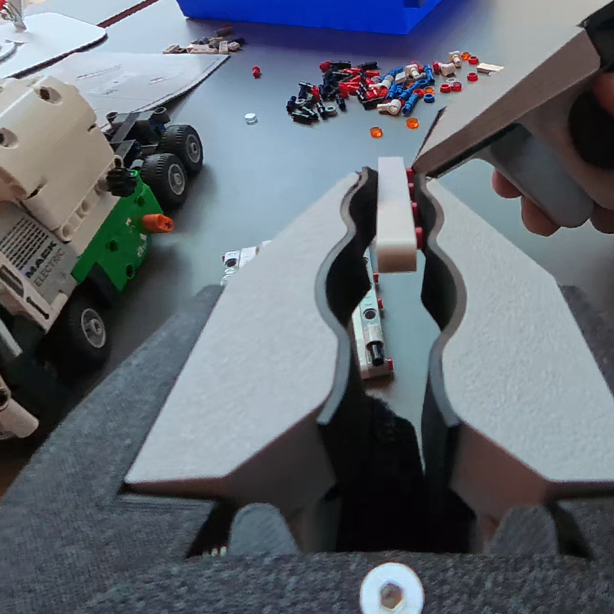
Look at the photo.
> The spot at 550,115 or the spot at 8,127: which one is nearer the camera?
the spot at 550,115
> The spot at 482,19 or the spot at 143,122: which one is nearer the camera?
the spot at 143,122
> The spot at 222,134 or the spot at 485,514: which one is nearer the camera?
the spot at 485,514
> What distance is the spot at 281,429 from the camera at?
74 mm
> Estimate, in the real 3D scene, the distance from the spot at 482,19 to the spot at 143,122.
303 mm
